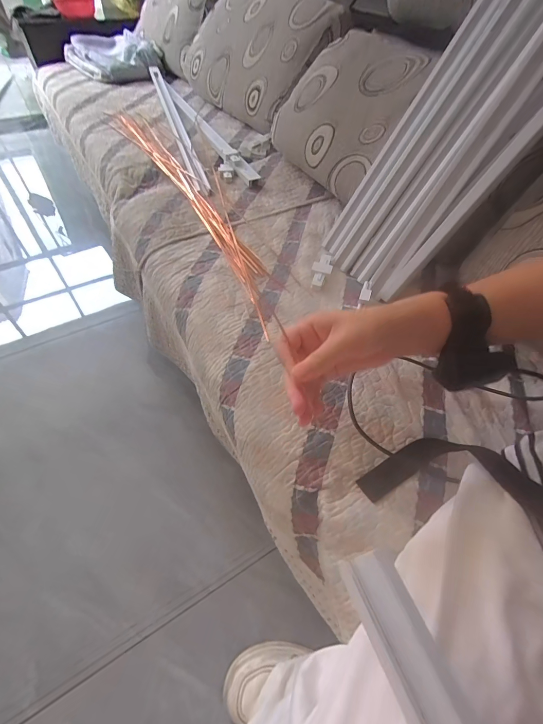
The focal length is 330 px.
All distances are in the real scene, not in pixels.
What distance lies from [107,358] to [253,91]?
0.797 meters

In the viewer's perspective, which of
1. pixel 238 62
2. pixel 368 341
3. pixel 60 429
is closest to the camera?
pixel 368 341

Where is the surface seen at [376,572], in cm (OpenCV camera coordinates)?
(6.7, 13.4, 21.1)

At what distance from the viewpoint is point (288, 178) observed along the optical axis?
76.5 cm

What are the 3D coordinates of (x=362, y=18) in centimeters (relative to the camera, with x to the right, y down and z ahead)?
(23.7, -89.7, 86.2)

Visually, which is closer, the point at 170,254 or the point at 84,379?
the point at 170,254

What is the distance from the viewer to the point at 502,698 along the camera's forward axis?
0.698ft

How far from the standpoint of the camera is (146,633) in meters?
0.574

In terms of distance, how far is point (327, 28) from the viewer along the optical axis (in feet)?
2.423

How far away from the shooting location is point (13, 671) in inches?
20.98

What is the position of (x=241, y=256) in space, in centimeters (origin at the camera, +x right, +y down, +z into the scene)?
(-5.4, -19.1, 59.8)

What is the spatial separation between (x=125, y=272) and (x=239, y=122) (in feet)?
1.839

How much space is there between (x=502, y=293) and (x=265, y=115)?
0.808m

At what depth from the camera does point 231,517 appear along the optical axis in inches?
26.84

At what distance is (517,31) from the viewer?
430mm

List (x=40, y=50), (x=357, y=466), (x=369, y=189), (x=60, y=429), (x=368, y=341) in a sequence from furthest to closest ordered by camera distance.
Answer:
(x=40, y=50) → (x=60, y=429) → (x=369, y=189) → (x=357, y=466) → (x=368, y=341)

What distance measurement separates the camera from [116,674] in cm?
54.1

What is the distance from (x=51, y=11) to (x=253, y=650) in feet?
6.606

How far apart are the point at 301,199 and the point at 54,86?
1.015 m

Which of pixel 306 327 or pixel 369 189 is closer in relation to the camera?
pixel 306 327

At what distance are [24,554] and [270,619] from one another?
0.486 meters

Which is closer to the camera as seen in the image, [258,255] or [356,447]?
[356,447]

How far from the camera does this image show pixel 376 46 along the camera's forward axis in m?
0.696
